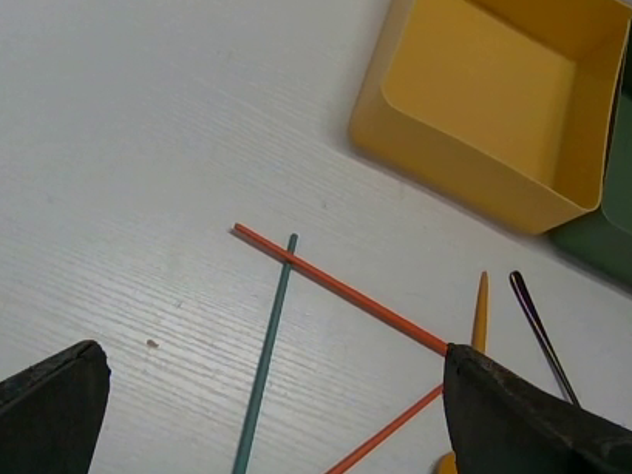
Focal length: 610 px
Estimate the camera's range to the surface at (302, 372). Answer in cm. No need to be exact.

About 38 cm.

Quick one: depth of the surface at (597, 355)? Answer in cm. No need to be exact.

About 47 cm.

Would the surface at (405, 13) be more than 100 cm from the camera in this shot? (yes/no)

No.

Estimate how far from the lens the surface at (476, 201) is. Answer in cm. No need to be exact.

About 46 cm.

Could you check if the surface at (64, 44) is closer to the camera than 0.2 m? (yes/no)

No.

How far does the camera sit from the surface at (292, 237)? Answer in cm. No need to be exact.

About 41 cm.

